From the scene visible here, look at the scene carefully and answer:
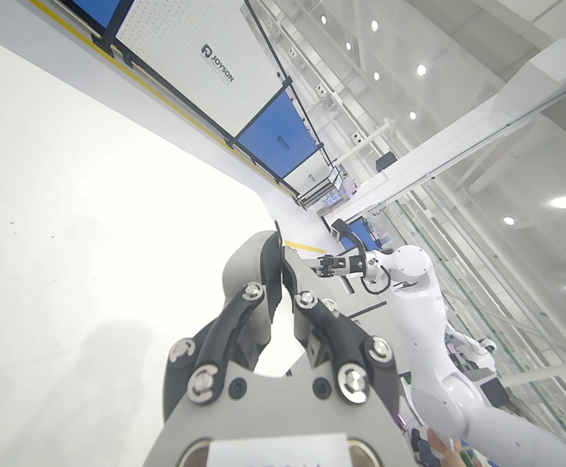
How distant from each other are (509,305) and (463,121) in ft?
12.88

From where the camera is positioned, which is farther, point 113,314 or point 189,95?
point 189,95

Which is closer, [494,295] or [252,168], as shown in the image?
[252,168]

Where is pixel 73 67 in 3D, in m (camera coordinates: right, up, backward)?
(-1.263, 1.094, -1.155)

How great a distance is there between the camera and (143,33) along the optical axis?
144.6 cm

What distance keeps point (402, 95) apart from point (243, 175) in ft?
14.07

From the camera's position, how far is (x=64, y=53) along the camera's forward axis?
45.13 inches

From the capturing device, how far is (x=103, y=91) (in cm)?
126.6

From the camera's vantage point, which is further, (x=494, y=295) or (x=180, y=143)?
(x=494, y=295)

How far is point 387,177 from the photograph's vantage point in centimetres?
359.7

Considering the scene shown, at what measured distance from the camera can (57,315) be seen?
0.599ft

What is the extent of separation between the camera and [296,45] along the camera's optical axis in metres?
5.19

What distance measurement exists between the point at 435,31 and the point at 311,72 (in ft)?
9.23

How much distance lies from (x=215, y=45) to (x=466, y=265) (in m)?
5.97

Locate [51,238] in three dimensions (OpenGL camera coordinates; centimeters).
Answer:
(-24.5, 1.0, -20.8)

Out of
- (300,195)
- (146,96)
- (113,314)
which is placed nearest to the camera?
(113,314)

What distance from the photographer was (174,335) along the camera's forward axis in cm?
26.0

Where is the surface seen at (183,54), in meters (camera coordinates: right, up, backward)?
(-0.814, 1.609, -1.638)

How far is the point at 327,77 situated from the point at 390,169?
12.015 ft

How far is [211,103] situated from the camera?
2.05 m

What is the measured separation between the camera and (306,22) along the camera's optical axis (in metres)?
5.26

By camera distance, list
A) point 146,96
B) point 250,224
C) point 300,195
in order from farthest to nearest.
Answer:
point 300,195 → point 146,96 → point 250,224

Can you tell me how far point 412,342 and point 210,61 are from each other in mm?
2436
